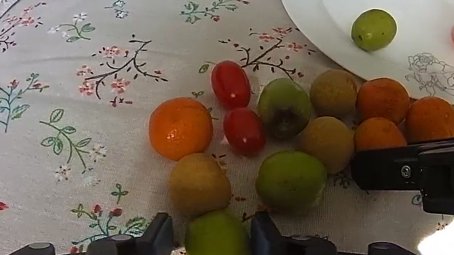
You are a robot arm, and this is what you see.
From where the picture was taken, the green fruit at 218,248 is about fourteen centimetres away.
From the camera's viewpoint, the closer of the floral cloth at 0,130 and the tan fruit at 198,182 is the tan fruit.
